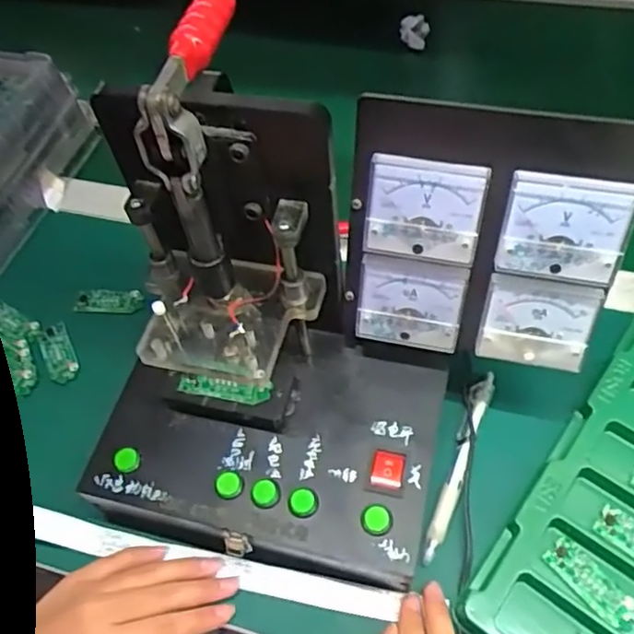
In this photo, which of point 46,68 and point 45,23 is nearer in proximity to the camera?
point 46,68

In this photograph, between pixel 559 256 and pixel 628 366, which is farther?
pixel 628 366

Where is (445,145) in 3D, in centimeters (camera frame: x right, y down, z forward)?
(6.9, -9.2, 33.6)

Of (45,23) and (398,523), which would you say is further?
(45,23)

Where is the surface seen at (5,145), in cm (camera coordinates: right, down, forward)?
(-29.0, -16.0, 57.9)

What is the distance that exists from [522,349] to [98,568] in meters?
0.306

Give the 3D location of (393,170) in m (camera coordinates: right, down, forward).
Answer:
(0.043, -0.081, 0.345)

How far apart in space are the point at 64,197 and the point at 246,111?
1.253 feet

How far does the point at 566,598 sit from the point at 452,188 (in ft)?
0.835

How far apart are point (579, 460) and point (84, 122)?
569 millimetres

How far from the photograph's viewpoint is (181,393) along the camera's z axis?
40.8 centimetres

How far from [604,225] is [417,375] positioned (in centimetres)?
15.2

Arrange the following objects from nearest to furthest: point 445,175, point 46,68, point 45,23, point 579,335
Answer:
point 445,175, point 579,335, point 46,68, point 45,23

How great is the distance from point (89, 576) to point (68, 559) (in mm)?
29

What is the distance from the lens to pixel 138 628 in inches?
14.57

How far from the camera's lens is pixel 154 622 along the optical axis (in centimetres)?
37.3

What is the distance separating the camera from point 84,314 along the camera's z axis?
540 mm

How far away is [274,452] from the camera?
39.9cm

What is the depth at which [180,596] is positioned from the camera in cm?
38.7

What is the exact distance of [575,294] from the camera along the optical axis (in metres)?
0.361

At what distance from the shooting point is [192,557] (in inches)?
16.15

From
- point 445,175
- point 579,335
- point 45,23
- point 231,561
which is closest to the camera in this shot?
point 445,175

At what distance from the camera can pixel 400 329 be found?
395 millimetres
